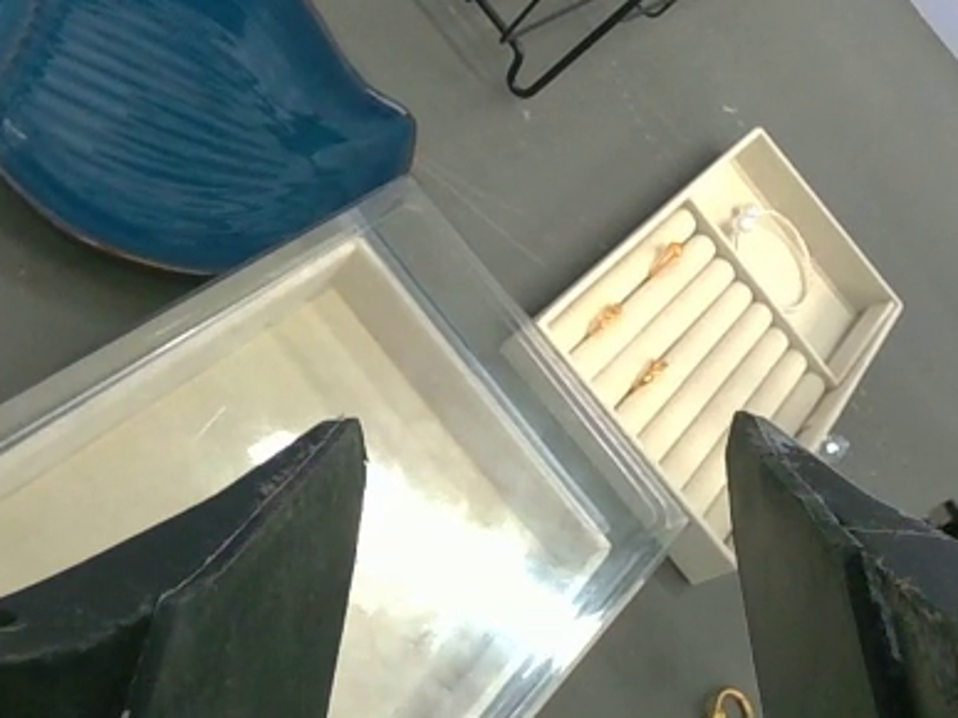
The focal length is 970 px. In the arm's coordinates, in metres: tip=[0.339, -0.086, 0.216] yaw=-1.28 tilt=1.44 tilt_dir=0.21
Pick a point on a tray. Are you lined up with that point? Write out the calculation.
Tray: at (513, 516)
Spot straight below the gripper: (217, 673)
Offset right in the image ≈ 0.076 m
Offset up in the image ≈ 0.049 m
Image right, in the arm's axes = (cos(yaw), sin(yaw)) = (cos(-1.28), sin(-1.28)) = (0.287, -0.958)
Image up, in the arm's axes = (-sin(yaw), cos(yaw)) = (0.958, 0.287)
Move = offset right × image right + offset up × image up = 0.076 × (0.287, -0.958) + 0.049 × (0.958, 0.287) = (0.069, -0.059) m
Target = tip + move = (0.339, -0.086) + (0.069, -0.059) = (0.408, -0.145) m
Distance to move = √(0.069² + (-0.059)²) = 0.091 m
Lined up (within 0.02 m)? 0.091 ≥ 0.02, so no
